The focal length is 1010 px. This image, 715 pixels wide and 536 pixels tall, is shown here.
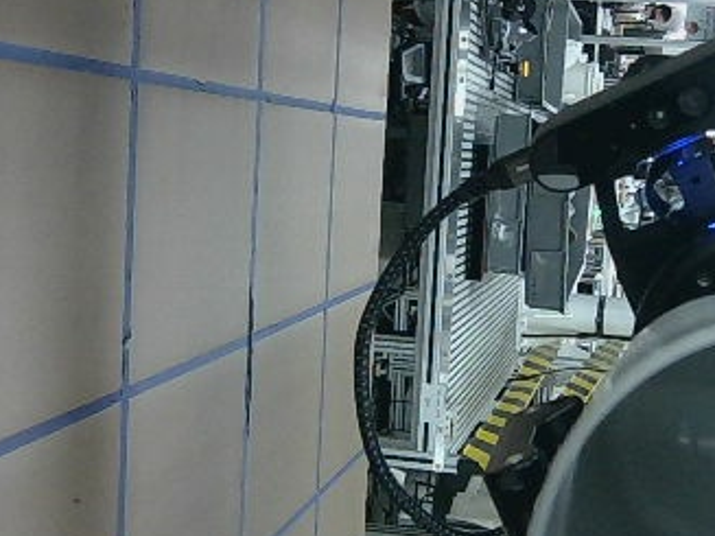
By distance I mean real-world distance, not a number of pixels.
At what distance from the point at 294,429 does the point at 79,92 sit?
568 millimetres

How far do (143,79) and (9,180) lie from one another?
17.4 centimetres

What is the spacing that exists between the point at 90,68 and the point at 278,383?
0.486 m

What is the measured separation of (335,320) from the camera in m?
1.296

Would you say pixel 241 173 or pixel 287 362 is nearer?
pixel 241 173

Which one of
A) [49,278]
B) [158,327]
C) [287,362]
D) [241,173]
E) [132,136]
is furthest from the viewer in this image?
[287,362]

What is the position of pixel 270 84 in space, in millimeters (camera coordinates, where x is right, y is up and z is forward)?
(-85, 182, 1024)

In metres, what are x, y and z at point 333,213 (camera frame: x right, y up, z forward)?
(-0.028, 0.067, 1.252)

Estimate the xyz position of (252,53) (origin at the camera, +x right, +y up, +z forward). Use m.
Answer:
(-0.097, 0.202, 0.975)

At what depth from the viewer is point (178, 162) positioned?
0.852 m

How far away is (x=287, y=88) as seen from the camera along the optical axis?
3.512ft

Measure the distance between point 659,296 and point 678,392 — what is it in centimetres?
5.0

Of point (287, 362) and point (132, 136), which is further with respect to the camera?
point (287, 362)

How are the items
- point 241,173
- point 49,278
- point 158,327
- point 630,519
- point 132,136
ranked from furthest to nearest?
point 241,173, point 158,327, point 132,136, point 49,278, point 630,519

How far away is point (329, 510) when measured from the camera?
1332mm

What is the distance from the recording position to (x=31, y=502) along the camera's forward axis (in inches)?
27.34

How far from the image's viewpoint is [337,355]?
1.319m

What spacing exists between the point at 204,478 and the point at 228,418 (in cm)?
6.4

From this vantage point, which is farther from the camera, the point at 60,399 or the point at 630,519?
the point at 60,399

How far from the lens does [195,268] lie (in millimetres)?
896

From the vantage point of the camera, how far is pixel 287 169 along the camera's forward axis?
3.579ft

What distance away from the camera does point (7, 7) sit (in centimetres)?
62.6

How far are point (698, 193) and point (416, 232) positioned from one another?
0.107m
